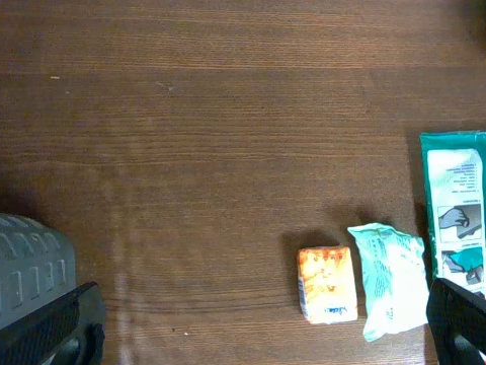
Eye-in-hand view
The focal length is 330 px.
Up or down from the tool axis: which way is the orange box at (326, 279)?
down
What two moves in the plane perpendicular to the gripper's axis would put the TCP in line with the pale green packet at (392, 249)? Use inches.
4.8 in right and 5.0 in down
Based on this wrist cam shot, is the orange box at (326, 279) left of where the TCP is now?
no
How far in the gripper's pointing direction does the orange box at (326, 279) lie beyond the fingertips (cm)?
18.8 cm
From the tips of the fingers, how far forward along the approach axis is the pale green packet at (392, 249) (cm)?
19.0 cm
